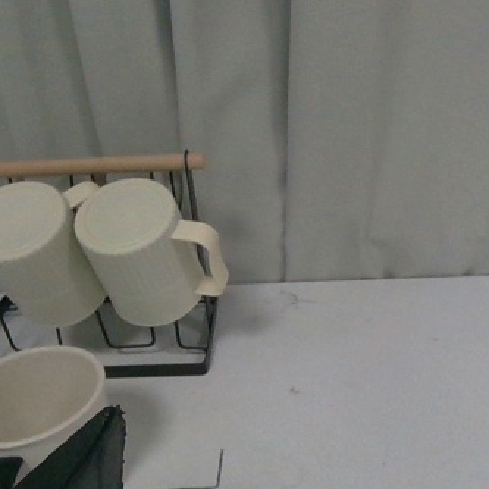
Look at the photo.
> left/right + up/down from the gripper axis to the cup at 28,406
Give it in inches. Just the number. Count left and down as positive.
(7.7, 8.5)
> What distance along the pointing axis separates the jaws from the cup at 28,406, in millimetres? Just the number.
237
